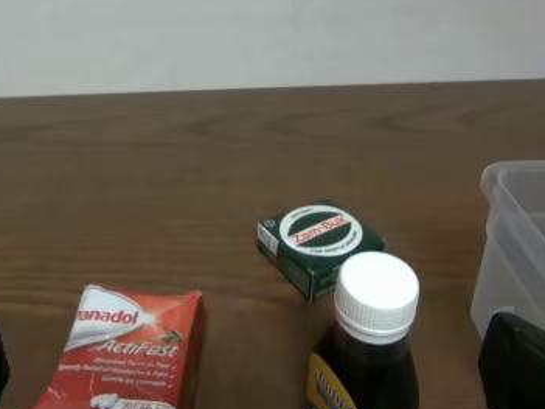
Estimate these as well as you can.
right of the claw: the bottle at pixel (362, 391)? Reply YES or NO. YES
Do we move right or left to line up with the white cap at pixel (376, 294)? right
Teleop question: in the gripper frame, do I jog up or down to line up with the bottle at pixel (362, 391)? down
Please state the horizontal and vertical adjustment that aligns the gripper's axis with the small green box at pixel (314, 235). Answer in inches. right 2.2, then down 4.8
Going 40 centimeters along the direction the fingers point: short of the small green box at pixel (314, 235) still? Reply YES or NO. NO
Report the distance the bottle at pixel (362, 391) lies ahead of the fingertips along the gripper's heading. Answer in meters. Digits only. 0.068
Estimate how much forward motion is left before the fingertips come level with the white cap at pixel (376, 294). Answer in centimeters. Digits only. 7.2
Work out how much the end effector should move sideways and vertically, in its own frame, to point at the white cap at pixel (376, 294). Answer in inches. right 2.1, then down 2.0
